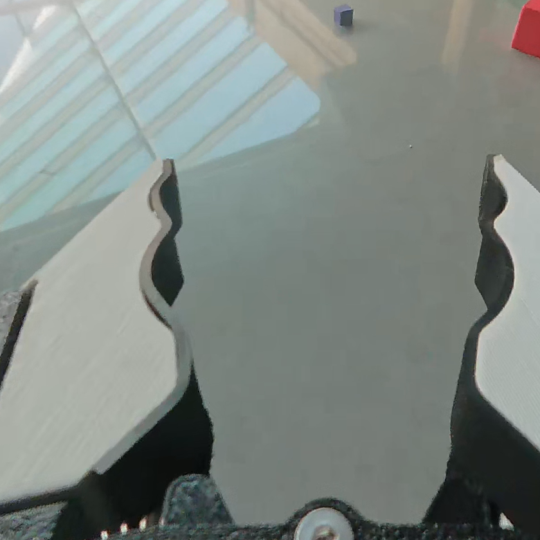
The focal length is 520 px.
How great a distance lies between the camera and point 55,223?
0.256m

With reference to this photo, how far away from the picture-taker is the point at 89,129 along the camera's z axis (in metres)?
0.295

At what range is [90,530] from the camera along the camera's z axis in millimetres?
68

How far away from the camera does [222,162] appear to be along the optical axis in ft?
0.896

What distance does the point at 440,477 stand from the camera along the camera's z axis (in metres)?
0.176

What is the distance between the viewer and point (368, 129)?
28.2 cm

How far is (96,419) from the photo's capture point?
74 mm

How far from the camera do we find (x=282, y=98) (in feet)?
0.995
